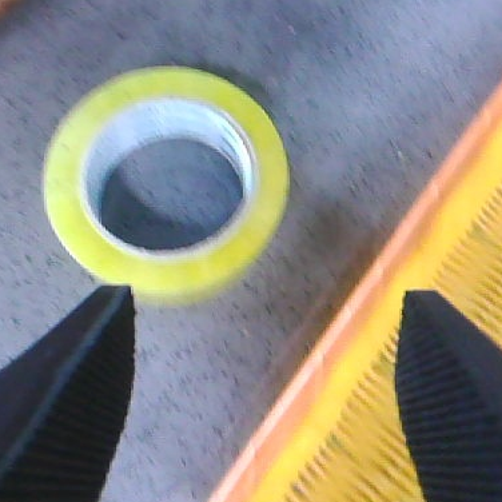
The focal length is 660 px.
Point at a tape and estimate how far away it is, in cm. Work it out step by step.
Location: (143, 107)
Endpoints: (83, 266), (250, 98)
Span in pixels = √((250 − 83)² + (266 − 98)²) = 237 px
True span ≈ 11.0 cm
Distance = focal length × true span ÷ span in pixels = 660 × 11.0 ÷ 237 = 30.6 cm
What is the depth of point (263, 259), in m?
0.345
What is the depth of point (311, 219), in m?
0.353
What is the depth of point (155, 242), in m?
0.342
